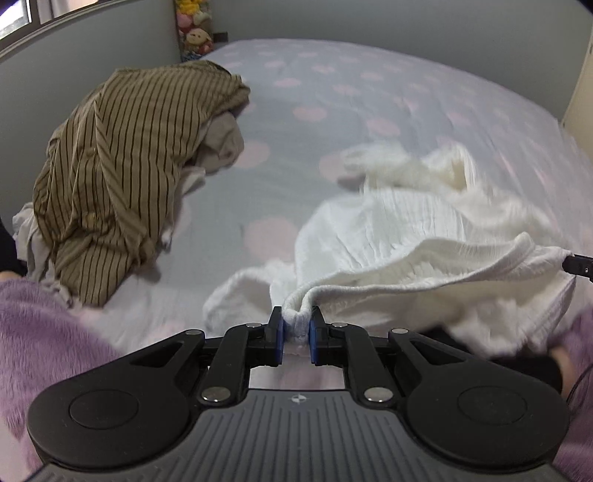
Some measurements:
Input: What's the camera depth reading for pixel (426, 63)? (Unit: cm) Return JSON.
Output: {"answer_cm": 89.5}
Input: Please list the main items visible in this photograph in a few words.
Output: Striped brown cloth, white fabric, spotted surface, black gripper
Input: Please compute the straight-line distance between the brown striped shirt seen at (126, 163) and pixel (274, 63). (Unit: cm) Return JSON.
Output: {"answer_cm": 65.8}
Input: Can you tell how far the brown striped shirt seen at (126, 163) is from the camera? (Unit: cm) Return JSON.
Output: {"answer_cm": 27.4}
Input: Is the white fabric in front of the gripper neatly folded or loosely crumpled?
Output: The white fabric is loosely crumpled.
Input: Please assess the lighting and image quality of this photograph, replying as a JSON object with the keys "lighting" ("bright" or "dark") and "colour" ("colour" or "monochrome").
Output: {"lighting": "bright", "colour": "colour"}
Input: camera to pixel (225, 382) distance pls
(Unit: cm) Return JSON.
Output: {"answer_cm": 6.4}
